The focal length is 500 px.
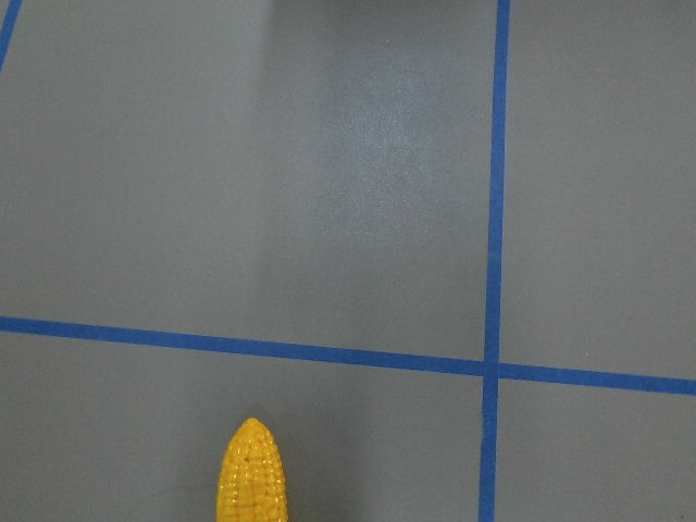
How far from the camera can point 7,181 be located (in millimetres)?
374

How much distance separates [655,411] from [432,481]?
15.5cm

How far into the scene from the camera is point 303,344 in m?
0.344

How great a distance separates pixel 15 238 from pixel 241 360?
0.624ft

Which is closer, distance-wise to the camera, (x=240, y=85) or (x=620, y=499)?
(x=620, y=499)

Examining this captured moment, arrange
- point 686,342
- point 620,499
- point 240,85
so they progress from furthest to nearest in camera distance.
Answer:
point 240,85, point 686,342, point 620,499

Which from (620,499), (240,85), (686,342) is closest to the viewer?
(620,499)

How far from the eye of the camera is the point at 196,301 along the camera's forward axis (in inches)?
13.82

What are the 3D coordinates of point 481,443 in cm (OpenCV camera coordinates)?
(8.7, 12.0, 32.8)

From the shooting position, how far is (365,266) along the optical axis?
355mm

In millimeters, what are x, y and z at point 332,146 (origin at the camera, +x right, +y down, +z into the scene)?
(-12, -85, 375)

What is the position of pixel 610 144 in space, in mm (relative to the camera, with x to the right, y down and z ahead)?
(195, -86, 372)

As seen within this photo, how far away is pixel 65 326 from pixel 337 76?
269 millimetres

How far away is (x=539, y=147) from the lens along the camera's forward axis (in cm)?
37.3

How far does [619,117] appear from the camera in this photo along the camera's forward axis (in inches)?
14.83

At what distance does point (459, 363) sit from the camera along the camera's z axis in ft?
1.113

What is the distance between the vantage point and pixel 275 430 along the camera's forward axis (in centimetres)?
33.2

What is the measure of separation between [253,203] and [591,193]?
245mm

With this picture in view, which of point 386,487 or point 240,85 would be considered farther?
point 240,85

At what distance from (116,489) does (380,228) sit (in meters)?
0.246

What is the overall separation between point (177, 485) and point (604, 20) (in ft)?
1.525

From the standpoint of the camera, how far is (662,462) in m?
0.323

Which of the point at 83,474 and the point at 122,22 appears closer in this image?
the point at 83,474
